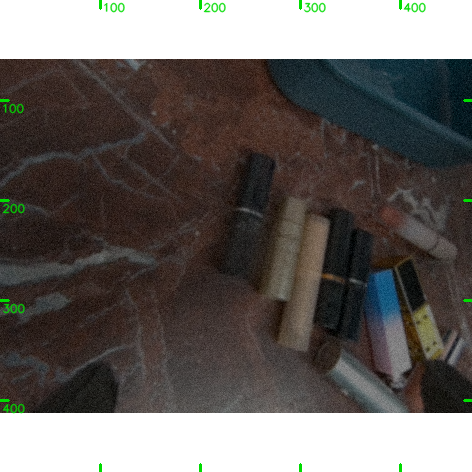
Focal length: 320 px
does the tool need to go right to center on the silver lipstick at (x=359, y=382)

yes

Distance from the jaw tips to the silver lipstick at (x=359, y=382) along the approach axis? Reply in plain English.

72mm in the pointing direction.

